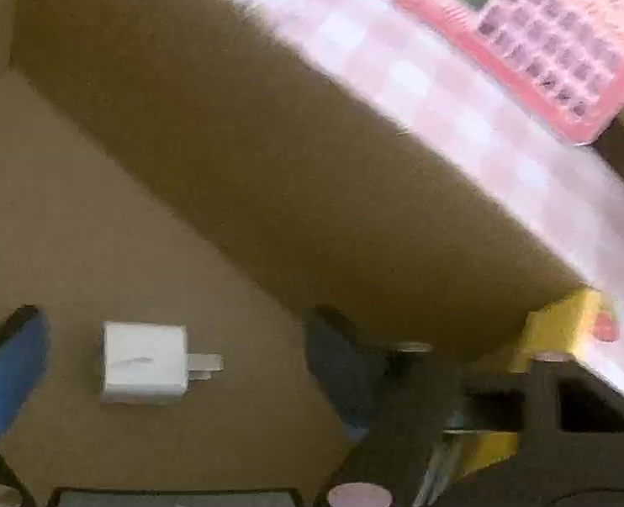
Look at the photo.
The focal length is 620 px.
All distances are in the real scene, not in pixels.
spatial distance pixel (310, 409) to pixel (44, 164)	152 millimetres
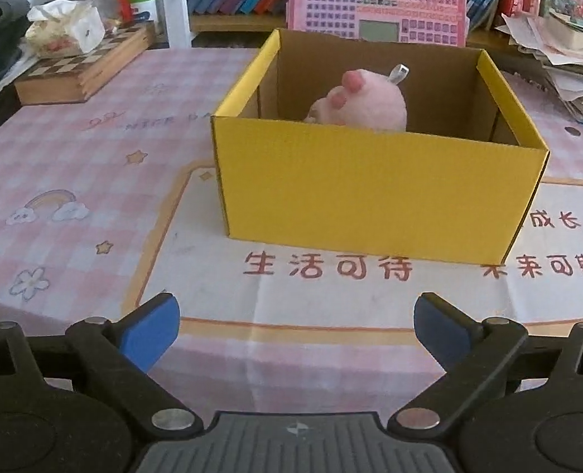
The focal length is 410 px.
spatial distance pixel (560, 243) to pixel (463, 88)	204 millimetres
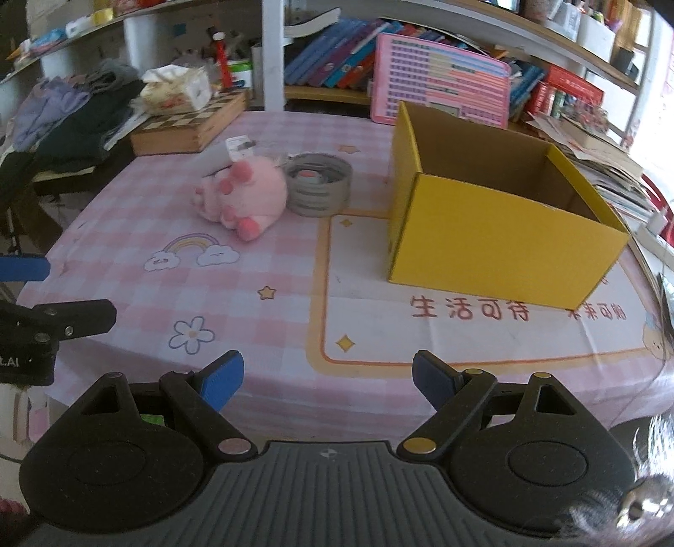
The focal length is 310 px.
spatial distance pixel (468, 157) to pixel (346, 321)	300 millimetres
